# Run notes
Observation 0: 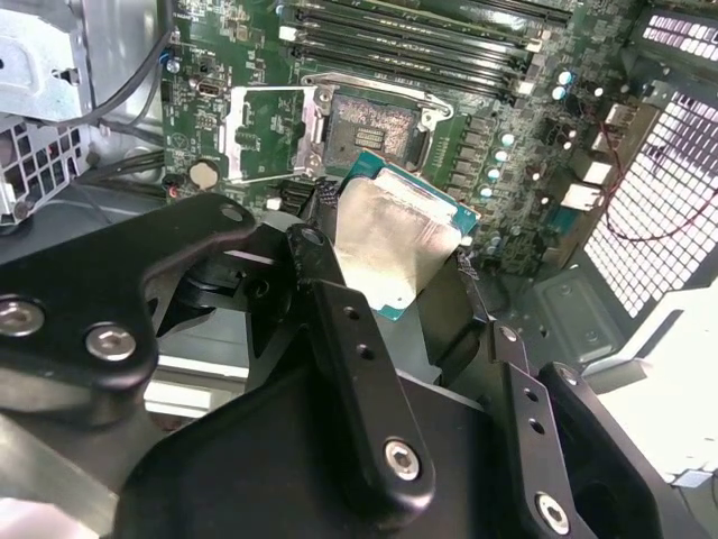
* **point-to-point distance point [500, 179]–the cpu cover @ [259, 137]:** 17.6 cm
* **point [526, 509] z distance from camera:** 6.5 cm
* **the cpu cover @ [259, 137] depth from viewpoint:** 31.3 cm
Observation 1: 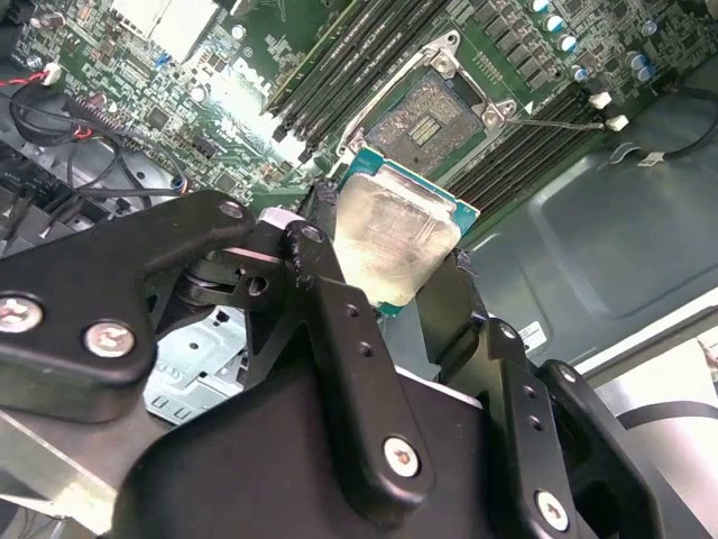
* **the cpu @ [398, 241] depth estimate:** 14.6 cm
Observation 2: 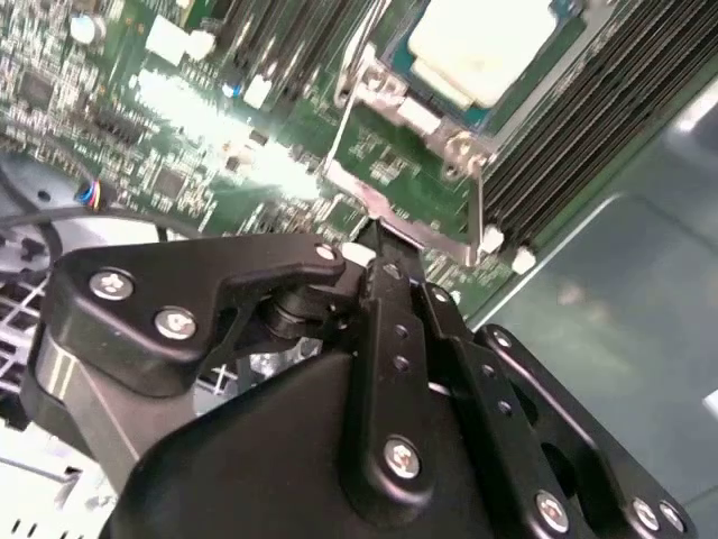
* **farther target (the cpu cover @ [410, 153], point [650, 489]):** the cpu cover @ [410, 153]
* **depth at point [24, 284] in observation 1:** 6.2 cm
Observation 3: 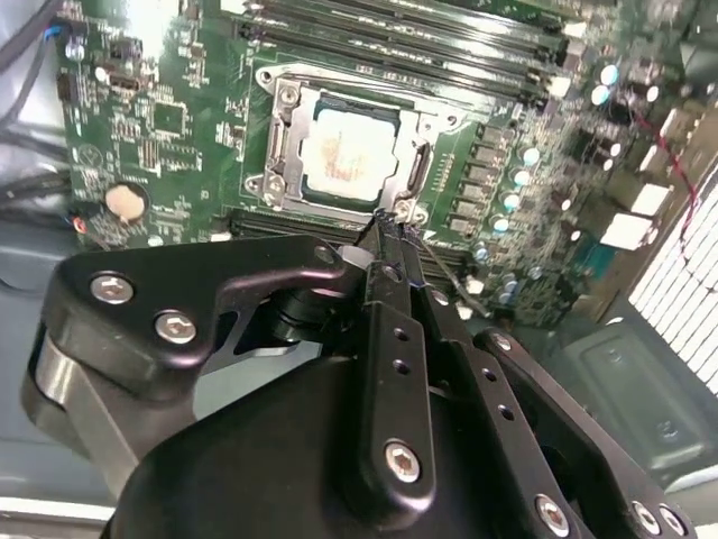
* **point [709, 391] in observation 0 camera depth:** 43.7 cm
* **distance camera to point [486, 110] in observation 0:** 29.8 cm
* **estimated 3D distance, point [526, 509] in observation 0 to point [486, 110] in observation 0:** 27.9 cm
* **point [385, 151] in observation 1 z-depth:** 29.3 cm
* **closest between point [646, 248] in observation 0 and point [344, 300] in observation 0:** point [344, 300] in observation 0
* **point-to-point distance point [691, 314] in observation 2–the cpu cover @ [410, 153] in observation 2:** 11.8 cm
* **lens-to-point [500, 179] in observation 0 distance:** 32.6 cm
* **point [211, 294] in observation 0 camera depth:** 10.5 cm
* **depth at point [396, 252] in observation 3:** 14.4 cm
